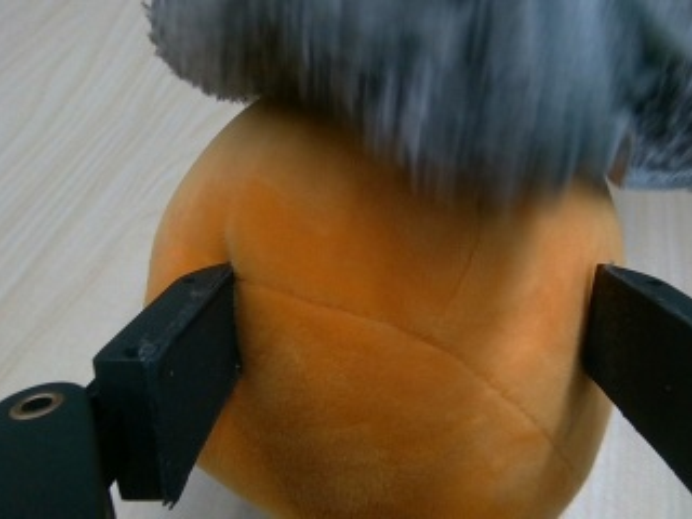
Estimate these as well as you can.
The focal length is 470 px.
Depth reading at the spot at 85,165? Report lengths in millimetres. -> 247
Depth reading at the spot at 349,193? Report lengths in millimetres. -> 81
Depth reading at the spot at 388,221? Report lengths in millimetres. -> 80
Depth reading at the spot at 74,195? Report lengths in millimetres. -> 236
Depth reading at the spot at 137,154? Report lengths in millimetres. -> 249
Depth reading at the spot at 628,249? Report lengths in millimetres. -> 190
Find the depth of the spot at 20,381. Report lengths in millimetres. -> 183
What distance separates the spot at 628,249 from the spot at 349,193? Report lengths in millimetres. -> 161
